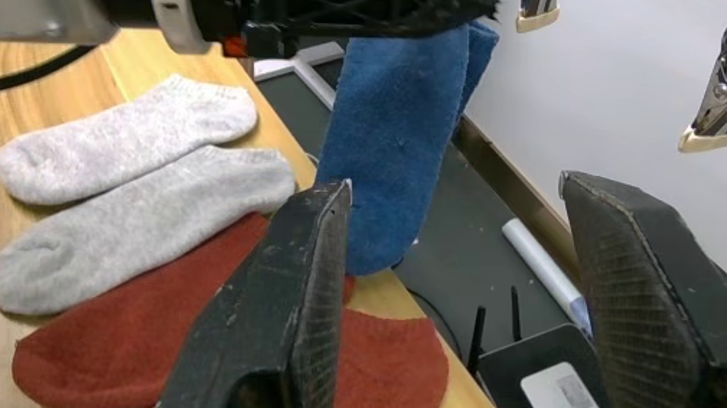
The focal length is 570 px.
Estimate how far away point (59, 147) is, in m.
0.374
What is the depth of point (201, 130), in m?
0.410
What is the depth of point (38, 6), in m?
0.193
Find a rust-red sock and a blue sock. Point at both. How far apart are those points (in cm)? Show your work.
Rust-red sock: pixel (391, 384), depth ≈ 29.2 cm
Blue sock: pixel (404, 91), depth ≈ 28.3 cm
Gap in the image plane ≈ 15.1 cm
Depth gap = 29.2 − 28.3 = 0.9 cm
Total distance = √(gap in the image plane² + depth gap²) = √(15.1² + 0.9²) = 15.1 cm
